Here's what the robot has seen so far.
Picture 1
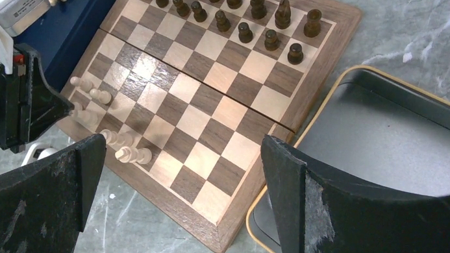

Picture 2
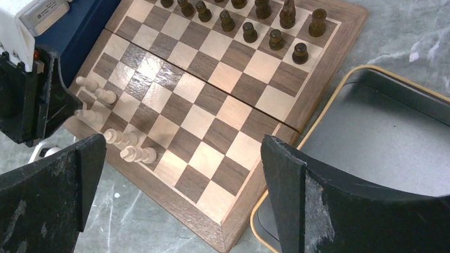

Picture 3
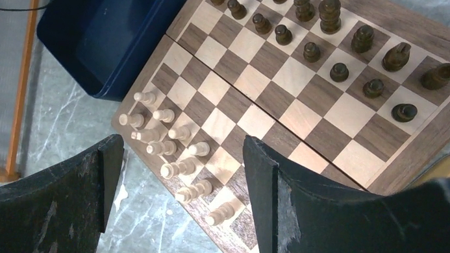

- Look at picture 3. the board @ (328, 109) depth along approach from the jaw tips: 0.08 metres
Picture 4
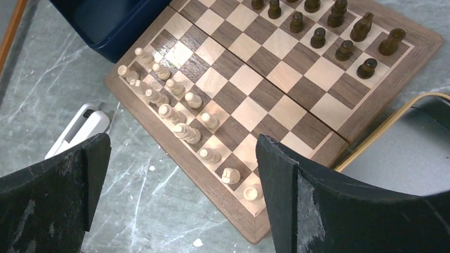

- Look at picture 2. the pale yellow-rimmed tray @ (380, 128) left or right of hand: right
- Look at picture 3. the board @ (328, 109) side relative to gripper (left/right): right
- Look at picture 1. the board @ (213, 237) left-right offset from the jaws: right: 0.03 metres
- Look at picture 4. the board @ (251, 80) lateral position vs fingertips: right: 0.07 metres
